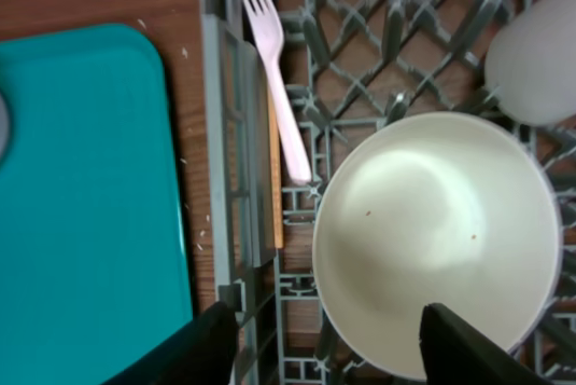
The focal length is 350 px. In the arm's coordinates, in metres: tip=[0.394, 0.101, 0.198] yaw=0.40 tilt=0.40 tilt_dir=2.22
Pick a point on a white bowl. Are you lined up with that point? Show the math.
White bowl: at (477, 252)
Going straight down, the gripper lands at: (348, 244)
Gap right in the picture ≈ 0.073 m
Gap up in the picture ≈ -0.004 m
Picture right, in the arm's axes = (cos(yaw), sin(yaw)) = (cos(0.40), sin(0.40)) = (0.921, 0.389)
Picture up, in the arm's axes = (-sin(yaw), cos(yaw)) = (-0.389, 0.921)
Move = gap right × picture right + gap up × picture up = 0.073 × (0.921, 0.389) + (-0.004) × (-0.389, 0.921) = (0.069, 0.025) m
Goal = tip + move = (0.394, 0.101) + (0.069, 0.025) = (0.463, 0.126) m
Length of the move = √(0.069² + 0.025²) = 0.073 m
Lined up (within 0.02 m)? 0.073 ≥ 0.02, so no
